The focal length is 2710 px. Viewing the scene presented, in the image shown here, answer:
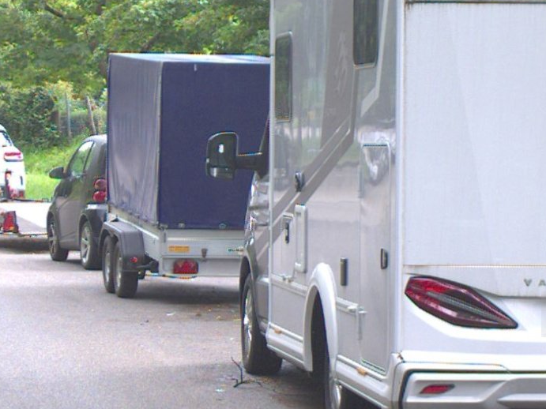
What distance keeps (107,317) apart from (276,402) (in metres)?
6.64

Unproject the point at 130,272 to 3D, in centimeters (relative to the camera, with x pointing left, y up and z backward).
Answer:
(142, -67, -2702)

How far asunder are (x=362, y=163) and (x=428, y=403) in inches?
74.9

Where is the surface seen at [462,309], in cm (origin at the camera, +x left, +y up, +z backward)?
(-90, -50, -1291)

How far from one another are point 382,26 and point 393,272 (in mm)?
1406

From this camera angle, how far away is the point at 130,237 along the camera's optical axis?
26.8 meters

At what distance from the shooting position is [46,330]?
21876 millimetres

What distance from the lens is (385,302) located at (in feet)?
45.0

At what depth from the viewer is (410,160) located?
42.3ft

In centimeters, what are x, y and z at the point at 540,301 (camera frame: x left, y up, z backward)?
(-127, -46, -1289)

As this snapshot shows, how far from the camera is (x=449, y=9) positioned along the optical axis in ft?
41.9

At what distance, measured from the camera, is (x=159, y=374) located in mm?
18218

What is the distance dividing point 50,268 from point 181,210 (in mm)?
5110

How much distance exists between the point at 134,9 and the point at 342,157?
26943 mm

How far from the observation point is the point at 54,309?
23994 mm

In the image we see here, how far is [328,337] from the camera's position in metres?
15.4

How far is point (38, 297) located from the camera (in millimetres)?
25676
